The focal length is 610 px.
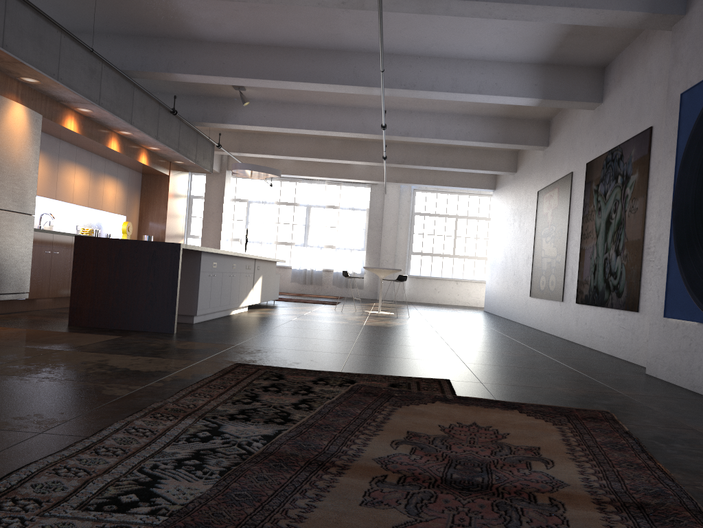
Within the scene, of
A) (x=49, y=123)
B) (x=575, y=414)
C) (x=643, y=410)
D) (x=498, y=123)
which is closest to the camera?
(x=575, y=414)

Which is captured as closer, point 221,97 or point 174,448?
point 174,448

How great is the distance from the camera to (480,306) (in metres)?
20.3

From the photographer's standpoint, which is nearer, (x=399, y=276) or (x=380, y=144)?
(x=399, y=276)

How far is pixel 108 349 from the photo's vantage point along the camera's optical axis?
16.4ft

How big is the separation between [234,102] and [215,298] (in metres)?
5.00

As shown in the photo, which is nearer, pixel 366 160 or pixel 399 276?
pixel 399 276

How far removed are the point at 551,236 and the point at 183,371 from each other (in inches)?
318

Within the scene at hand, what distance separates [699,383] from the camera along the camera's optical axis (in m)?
5.05

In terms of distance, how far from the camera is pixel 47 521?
5.49 feet

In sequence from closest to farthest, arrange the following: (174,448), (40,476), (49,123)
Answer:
1. (40,476)
2. (174,448)
3. (49,123)

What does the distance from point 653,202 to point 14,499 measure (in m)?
6.59

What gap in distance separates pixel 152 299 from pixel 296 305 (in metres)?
6.79

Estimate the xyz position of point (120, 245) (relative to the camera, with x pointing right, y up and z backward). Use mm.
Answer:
(-2732, 342, -6465)

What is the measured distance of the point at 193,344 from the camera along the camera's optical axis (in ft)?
18.7

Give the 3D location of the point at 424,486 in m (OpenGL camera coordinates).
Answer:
(0.17, -0.75, -2.18)

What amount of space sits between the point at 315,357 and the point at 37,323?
127 inches

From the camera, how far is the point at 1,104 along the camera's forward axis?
264 inches

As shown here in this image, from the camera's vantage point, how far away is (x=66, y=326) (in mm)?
6389

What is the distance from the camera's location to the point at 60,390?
3384 millimetres

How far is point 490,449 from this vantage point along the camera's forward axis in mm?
2745

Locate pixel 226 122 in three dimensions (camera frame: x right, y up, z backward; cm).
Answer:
(-291, 297, -1170)

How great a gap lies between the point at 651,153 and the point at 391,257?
13430 mm
